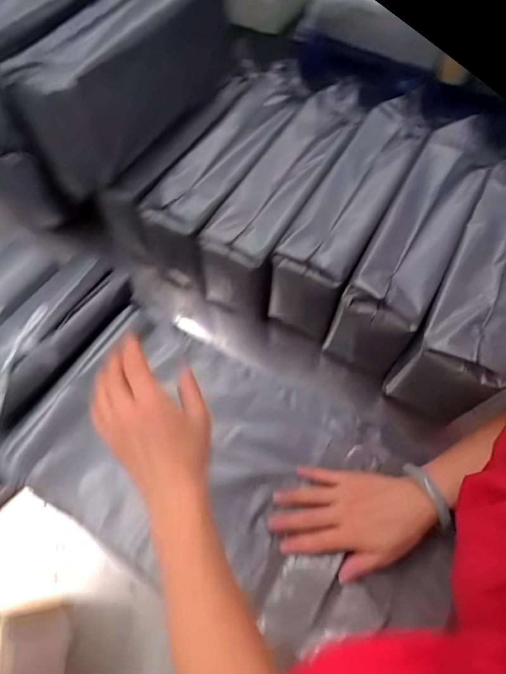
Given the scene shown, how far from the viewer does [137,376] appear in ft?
1.187

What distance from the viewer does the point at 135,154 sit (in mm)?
550

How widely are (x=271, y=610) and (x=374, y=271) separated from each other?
358 mm

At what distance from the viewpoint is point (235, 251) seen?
49.2 centimetres

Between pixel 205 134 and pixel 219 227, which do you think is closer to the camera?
pixel 219 227

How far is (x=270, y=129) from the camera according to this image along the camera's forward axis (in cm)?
59.6

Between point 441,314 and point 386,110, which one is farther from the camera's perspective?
point 386,110

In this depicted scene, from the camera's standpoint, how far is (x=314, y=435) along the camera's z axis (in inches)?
19.99

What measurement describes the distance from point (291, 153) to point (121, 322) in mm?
313

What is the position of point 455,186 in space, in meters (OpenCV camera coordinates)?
(0.251, -0.187, 0.538)

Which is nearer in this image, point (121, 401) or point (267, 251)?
point (121, 401)

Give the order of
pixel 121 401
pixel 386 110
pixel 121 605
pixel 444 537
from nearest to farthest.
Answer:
pixel 121 401 < pixel 444 537 < pixel 121 605 < pixel 386 110

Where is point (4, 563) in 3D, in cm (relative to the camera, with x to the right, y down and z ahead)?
(-27.4, 24.9, 47.8)

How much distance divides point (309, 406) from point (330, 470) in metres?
0.078

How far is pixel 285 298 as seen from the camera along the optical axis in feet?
1.880

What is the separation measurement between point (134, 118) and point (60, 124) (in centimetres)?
32.9

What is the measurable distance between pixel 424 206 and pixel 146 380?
0.391m

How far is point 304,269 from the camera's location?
0.485 meters

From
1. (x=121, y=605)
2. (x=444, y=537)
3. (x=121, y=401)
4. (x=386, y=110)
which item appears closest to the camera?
(x=121, y=401)

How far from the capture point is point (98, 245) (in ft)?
2.223

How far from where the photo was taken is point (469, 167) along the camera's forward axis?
552 mm

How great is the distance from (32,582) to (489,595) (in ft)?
1.497

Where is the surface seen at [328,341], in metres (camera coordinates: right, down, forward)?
(0.097, 0.005, 0.555)
